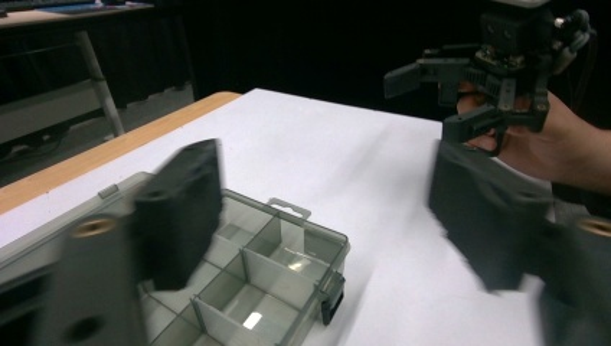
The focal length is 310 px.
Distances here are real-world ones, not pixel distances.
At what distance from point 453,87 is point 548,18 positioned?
0.09m

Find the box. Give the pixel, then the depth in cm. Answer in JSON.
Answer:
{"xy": [281, 253], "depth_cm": 28.0}

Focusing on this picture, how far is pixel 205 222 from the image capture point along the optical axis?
0.10 meters

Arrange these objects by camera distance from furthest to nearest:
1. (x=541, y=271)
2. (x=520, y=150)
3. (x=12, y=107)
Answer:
(x=12, y=107) > (x=520, y=150) > (x=541, y=271)

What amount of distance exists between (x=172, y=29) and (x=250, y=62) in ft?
5.31

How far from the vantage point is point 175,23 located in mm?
2421

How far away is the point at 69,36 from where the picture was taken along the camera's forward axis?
1.71 meters

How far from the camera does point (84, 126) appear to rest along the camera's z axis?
212.2 centimetres

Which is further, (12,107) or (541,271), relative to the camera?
(12,107)

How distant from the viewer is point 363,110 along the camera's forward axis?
1.842ft

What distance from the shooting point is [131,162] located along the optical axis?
41.7 cm

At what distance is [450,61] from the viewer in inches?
12.12

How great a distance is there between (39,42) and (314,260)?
81.28 inches

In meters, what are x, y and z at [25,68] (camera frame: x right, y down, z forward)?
(-1.437, -0.537, 1.592)

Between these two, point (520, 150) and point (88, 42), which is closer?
point (520, 150)

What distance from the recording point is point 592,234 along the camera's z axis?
0.210ft

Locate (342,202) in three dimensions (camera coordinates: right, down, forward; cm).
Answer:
(4.0, 3.2, 34.3)

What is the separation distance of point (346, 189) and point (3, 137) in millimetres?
1714
